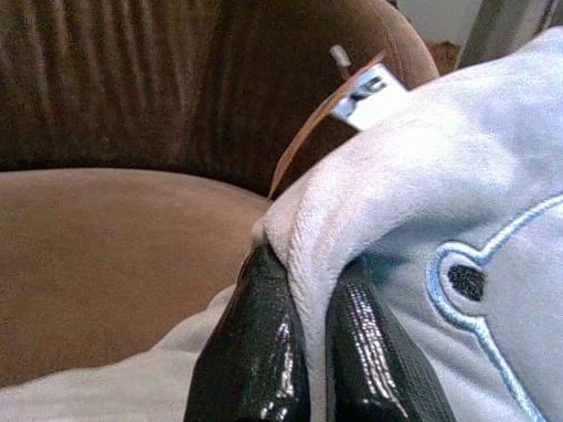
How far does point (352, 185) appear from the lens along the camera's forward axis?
9.6 cm

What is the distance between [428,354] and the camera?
0.103 meters

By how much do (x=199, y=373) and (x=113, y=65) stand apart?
0.606 meters

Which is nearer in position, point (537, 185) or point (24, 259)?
point (537, 185)

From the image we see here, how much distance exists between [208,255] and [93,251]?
0.101 metres

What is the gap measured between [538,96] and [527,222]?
0.042m

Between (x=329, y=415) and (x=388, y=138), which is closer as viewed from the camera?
(x=329, y=415)

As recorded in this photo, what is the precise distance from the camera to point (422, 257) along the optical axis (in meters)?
0.106

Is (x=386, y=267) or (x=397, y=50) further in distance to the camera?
(x=397, y=50)

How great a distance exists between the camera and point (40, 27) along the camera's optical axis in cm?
54.4

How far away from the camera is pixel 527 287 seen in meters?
0.111

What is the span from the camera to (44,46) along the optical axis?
1.800ft

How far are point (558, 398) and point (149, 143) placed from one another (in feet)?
2.001

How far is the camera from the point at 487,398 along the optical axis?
3.96 inches

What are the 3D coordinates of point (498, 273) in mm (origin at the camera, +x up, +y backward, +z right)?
(-15, -111, 52)

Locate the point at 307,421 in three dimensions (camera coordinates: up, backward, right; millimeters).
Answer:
(-29, -62, 4)

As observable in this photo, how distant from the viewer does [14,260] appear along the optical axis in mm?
356
